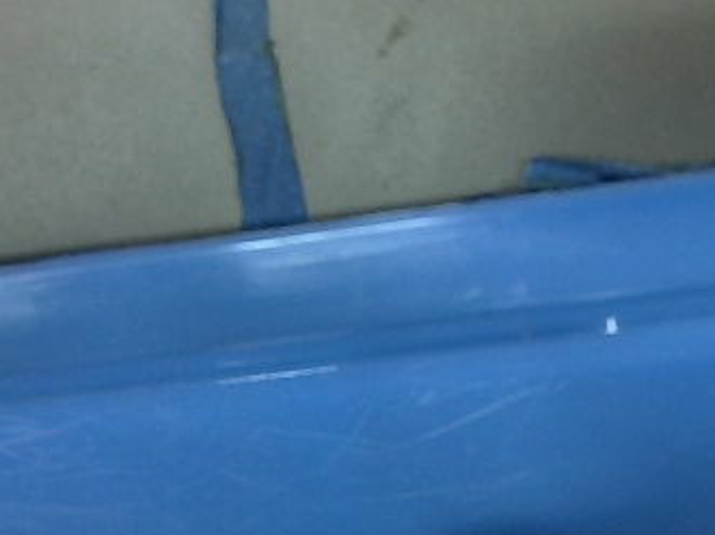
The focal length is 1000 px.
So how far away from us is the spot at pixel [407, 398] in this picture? roughly 15.7 cm
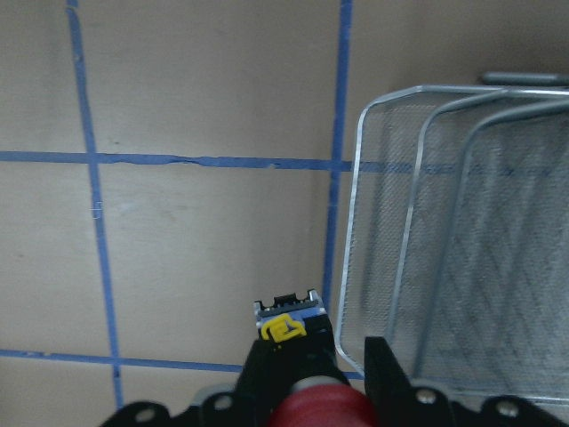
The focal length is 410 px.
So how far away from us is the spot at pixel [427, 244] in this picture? roughly 39.8 cm
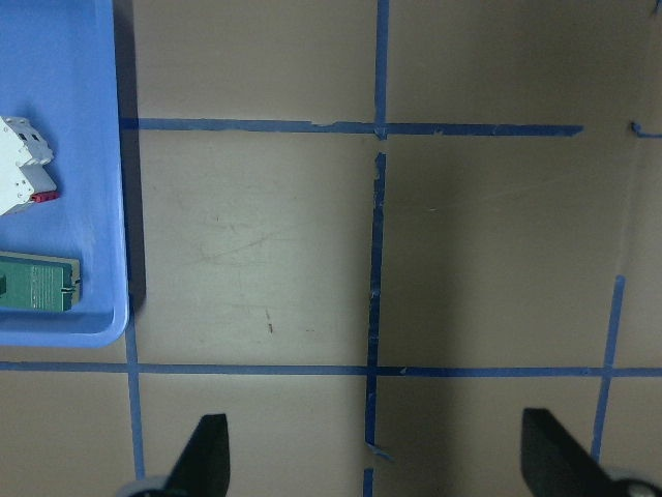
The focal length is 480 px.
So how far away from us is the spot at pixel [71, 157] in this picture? roughly 43.2 cm
